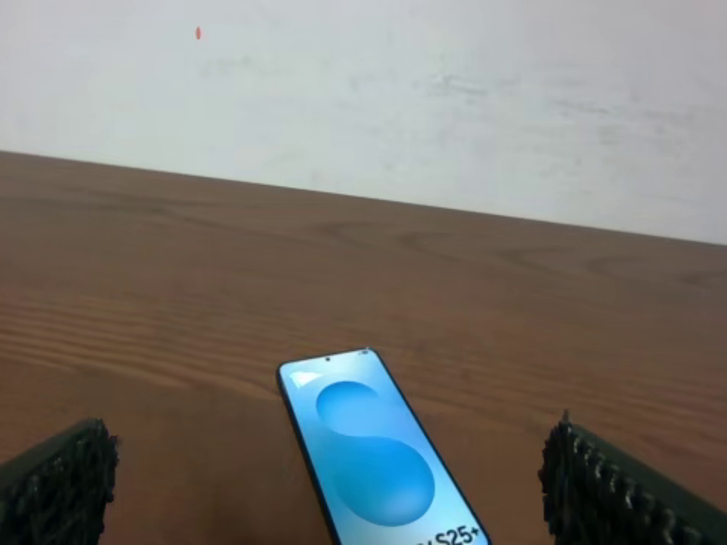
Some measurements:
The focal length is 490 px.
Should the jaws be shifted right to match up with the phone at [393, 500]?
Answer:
Yep
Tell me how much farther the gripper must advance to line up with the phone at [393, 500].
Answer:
10.9 cm
